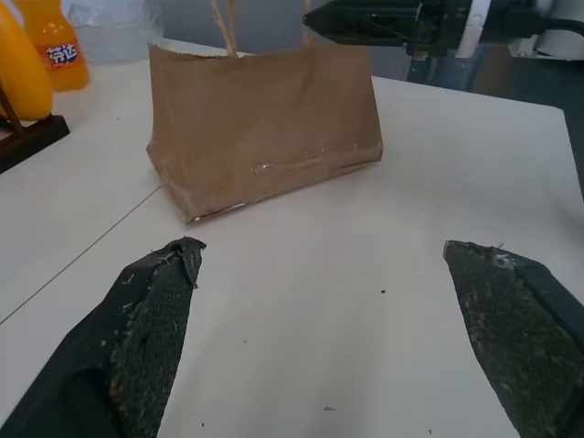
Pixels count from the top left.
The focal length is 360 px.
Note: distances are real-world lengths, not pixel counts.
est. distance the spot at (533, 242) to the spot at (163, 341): 327 mm.
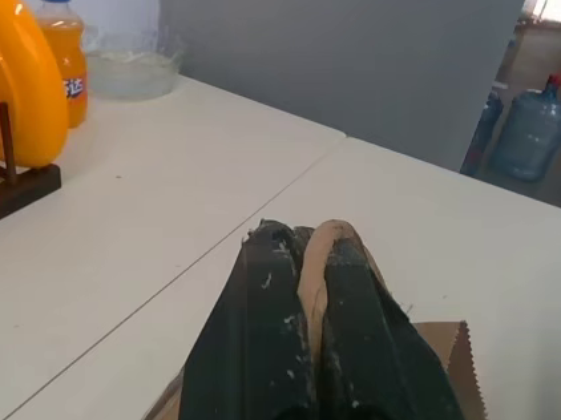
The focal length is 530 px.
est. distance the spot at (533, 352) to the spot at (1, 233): 424 mm.
